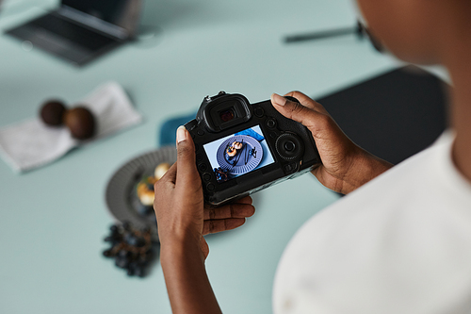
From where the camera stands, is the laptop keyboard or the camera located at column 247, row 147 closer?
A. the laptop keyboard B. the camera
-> B.
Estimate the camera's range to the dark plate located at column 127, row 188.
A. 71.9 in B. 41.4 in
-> B.
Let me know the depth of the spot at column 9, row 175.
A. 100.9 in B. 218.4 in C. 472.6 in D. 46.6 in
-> D.
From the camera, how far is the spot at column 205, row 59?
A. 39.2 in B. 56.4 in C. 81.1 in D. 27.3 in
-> B.
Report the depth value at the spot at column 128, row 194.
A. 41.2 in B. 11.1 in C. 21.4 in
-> A.
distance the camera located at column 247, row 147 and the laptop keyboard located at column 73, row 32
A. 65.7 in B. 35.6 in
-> B.
